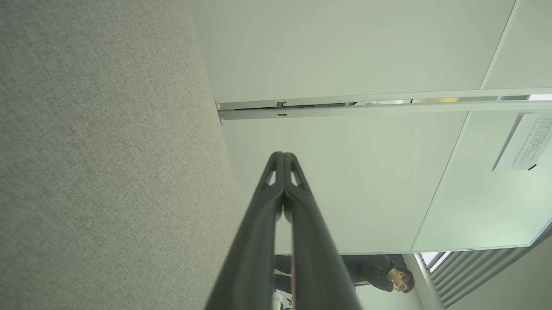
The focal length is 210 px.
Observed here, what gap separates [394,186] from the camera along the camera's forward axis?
93.8 cm

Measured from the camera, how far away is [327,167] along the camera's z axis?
92.0 cm

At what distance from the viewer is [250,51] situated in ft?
2.27

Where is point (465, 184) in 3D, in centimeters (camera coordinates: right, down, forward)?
(83.6, 16.4, 89.2)

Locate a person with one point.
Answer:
[375, 269]

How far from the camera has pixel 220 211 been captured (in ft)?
1.37

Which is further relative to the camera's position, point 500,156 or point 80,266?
point 500,156

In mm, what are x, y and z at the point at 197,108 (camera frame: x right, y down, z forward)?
(-124, -61, 333)

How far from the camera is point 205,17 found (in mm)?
648

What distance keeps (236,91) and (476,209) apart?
124.3cm

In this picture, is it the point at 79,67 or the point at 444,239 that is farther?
the point at 444,239

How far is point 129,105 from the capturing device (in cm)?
19.5

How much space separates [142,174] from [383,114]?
0.78 meters

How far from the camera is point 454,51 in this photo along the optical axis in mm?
613

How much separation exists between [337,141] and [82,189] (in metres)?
0.80

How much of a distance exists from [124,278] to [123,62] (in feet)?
0.65

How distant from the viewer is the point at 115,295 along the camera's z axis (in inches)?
6.93
